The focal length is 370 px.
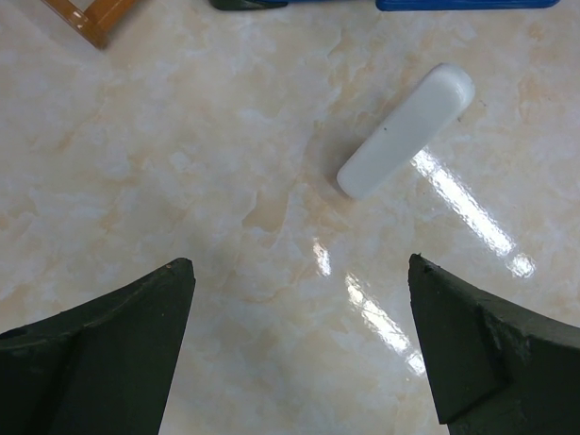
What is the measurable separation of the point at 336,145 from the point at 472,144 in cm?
10.9

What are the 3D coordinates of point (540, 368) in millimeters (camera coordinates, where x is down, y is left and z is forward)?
(27, -44, 64)

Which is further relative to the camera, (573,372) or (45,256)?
(45,256)

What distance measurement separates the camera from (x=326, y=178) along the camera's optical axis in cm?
28.8

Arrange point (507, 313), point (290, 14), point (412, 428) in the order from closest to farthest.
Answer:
point (507, 313) < point (412, 428) < point (290, 14)

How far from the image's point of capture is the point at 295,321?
28.2 cm

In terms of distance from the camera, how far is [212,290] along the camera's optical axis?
0.284m

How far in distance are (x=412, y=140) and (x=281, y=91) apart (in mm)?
125

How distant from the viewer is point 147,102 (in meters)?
0.293

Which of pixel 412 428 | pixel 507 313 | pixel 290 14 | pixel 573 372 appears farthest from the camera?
pixel 290 14

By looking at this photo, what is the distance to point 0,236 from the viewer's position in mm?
288

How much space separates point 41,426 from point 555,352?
92 mm

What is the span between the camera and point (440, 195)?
28.6 cm

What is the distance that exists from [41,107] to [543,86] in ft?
1.319

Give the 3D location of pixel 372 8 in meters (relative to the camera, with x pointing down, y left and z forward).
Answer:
(-0.170, -0.067, 0.296)

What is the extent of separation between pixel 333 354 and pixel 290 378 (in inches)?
1.47

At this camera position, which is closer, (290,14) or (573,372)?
(573,372)

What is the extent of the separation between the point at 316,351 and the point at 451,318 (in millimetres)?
194

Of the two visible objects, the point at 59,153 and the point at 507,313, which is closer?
the point at 507,313

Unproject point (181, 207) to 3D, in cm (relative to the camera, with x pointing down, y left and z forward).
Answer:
(-0.8, 8.4, 28.8)

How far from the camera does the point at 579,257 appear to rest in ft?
0.925

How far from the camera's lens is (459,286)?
0.351ft

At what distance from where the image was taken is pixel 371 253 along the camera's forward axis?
284 millimetres
